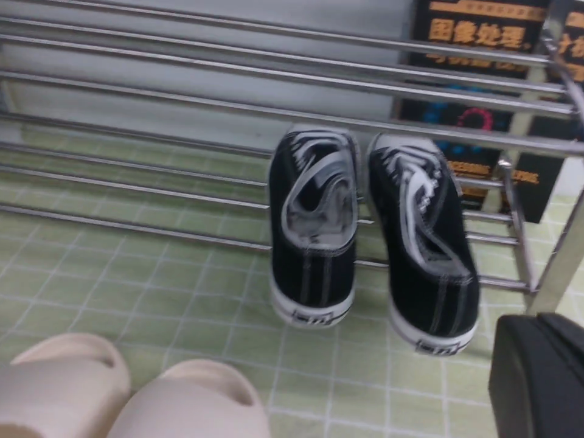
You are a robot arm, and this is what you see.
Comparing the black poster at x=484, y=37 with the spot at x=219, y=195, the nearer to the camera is the black poster at x=484, y=37.
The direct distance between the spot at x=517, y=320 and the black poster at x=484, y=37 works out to five hundred twenty-six millimetres.
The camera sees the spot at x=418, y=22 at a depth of five hundred seventy-two millimetres.
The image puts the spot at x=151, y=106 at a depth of seven hundred thirty-five millimetres.
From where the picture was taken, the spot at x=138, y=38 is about five hundred fifty-one millimetres away.
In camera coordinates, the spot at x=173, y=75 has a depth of seven hundred seven millimetres.
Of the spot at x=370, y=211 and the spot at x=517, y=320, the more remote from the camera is the spot at x=370, y=211.
